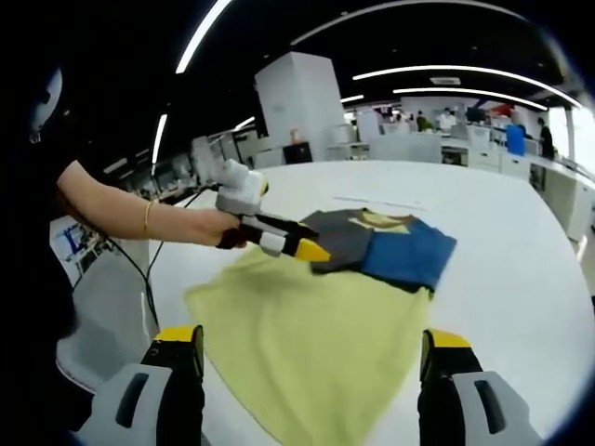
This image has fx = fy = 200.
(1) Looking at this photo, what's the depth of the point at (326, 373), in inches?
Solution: 6.5
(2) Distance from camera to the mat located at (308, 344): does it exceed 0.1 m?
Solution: Yes.
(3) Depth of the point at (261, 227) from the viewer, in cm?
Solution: 26.8
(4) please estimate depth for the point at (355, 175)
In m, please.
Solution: 0.809
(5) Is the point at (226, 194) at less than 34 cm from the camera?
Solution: Yes.
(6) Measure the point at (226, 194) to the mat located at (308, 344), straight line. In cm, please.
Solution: 22.1
